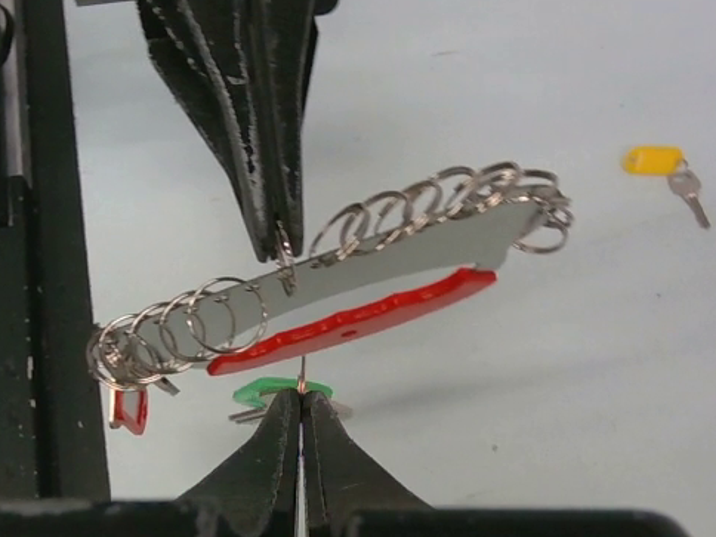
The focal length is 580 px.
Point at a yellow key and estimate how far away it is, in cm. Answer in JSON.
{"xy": [647, 159], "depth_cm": 45.6}
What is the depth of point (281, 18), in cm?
13.1
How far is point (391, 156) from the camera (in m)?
0.455
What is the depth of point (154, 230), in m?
0.418
